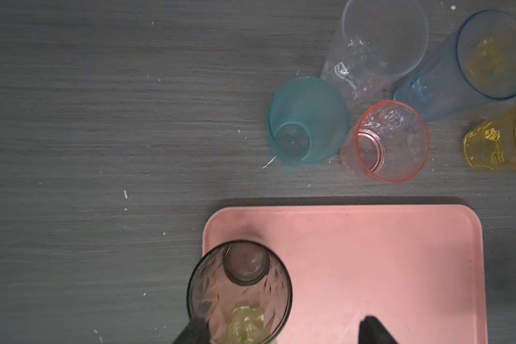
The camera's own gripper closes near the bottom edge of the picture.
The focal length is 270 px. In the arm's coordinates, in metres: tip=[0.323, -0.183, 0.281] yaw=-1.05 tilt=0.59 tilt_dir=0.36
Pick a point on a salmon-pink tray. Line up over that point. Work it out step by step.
Salmon-pink tray: pixel (392, 262)
Spot straight below the gripper: (257, 244)
Gap right in the picture ≈ 0.185 m
Gap up in the picture ≈ -0.027 m
Picture right, in the arm's axes = (cos(yaw), sin(yaw)) = (cos(-1.05), sin(-1.05)) = (0.498, -0.867)
Picture up, in the arm's axes = (-sin(yaw), cos(yaw)) = (0.867, 0.498)
Move = gap right × picture right + gap up × picture up = 0.185 × (0.498, -0.867) + (-0.027) × (0.867, 0.498) = (0.069, -0.174) m
New position = tip + move = (0.323, -0.183) + (0.069, -0.174) = (0.392, -0.357) m
Distance to move = √(0.069² + (-0.174)²) = 0.187 m
Lined up before moving (within 0.02 m)? 0.187 ≥ 0.02, so no
